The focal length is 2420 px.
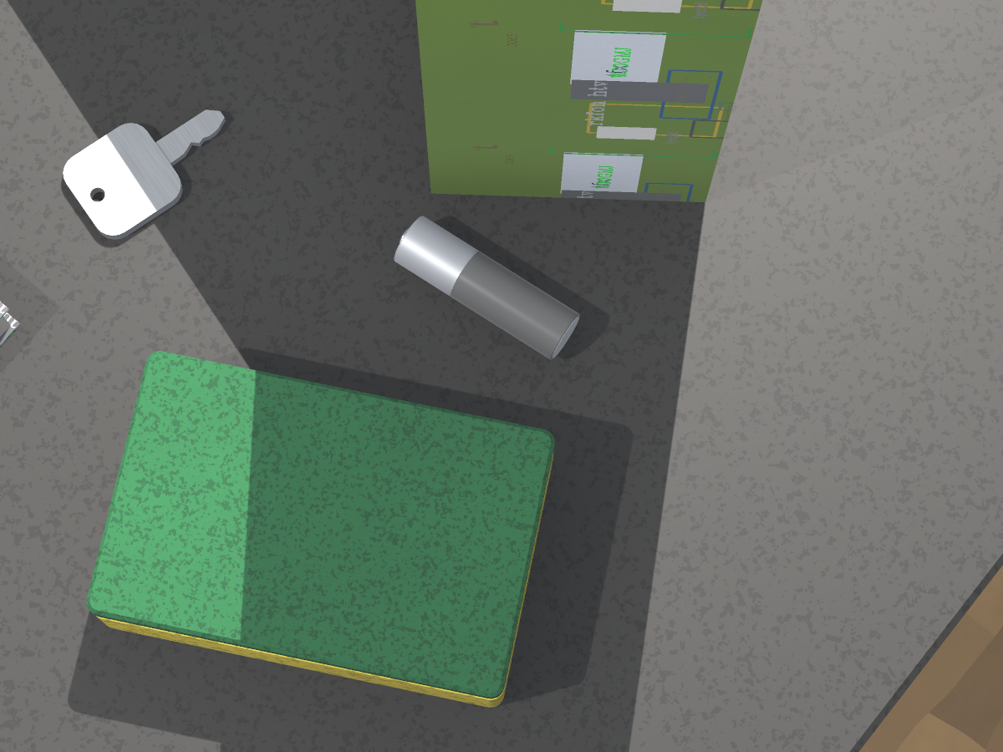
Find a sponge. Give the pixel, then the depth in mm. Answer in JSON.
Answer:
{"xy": [323, 528], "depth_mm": 603}

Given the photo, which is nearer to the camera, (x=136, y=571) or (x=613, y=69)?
(x=613, y=69)

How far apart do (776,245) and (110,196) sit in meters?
0.179

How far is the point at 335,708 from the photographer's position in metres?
0.621

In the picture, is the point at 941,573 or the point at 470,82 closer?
the point at 470,82

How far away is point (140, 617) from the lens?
0.597 m

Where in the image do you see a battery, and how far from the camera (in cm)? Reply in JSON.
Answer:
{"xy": [486, 287], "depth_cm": 63.2}

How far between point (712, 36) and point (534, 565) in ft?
0.528

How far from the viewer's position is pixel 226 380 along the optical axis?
611 mm

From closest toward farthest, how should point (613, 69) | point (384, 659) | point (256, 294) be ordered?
point (613, 69)
point (384, 659)
point (256, 294)

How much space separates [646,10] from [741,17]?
21mm

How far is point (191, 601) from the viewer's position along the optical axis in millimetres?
598

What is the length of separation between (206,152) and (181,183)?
0.011m

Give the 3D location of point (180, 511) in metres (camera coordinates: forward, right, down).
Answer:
(0.603, -0.080, 0.034)

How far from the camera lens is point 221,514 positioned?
60.3cm

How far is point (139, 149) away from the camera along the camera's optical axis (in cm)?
65.2

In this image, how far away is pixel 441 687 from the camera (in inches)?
23.40

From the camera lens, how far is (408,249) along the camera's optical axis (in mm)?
636

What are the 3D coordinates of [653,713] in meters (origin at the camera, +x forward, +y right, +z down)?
(0.621, 0.039, 0.087)
